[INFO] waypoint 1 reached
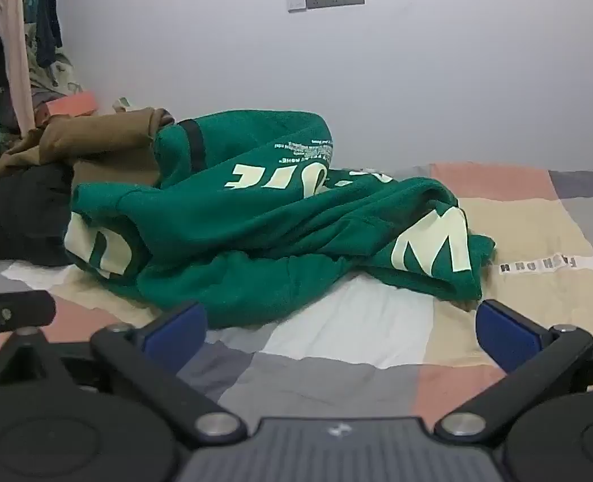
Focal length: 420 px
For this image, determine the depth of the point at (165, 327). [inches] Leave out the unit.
4.0

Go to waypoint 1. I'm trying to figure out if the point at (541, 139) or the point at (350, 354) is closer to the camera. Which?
point at (350, 354)

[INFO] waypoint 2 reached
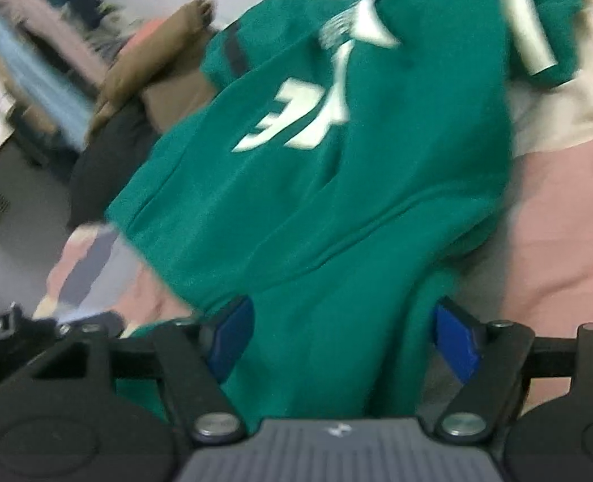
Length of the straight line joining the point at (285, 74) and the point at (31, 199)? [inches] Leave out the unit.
69.4

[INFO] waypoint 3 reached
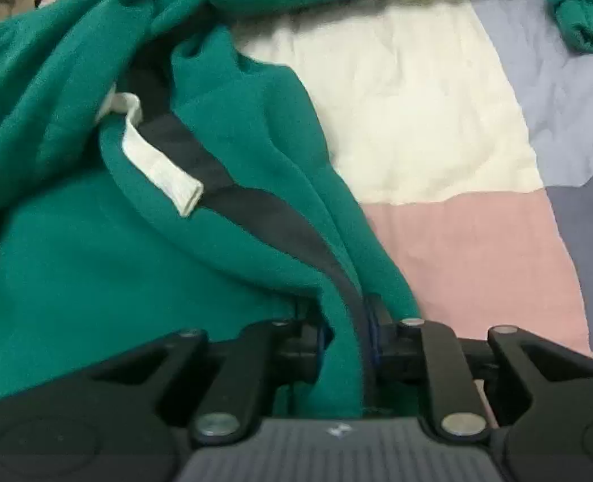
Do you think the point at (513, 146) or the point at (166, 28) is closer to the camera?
point at (513, 146)

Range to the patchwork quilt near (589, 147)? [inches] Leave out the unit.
7.4

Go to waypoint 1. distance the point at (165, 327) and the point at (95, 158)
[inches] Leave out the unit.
31.2

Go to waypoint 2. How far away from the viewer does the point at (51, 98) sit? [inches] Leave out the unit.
57.9

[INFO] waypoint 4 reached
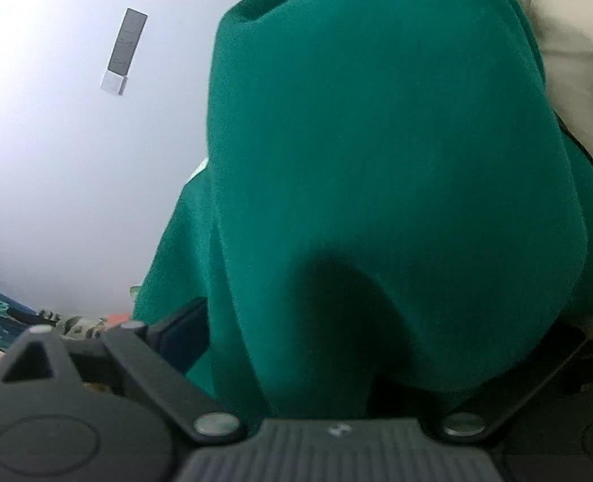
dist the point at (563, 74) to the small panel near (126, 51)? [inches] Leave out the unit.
64.5

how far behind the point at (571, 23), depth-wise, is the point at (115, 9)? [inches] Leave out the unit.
46.3

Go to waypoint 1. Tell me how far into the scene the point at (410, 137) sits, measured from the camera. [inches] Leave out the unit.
70.5

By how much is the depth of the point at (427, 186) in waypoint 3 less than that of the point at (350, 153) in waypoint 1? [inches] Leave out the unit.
65.9

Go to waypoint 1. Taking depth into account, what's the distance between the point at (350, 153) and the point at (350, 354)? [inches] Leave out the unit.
62.0

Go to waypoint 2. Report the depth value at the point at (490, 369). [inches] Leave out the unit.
2.9

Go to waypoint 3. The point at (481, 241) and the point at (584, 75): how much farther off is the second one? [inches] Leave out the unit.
1.1

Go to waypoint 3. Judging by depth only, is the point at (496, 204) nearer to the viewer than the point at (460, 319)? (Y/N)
N

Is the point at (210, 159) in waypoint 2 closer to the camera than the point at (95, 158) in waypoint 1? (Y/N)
Y

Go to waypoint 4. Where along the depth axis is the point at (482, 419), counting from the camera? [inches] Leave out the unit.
2.3

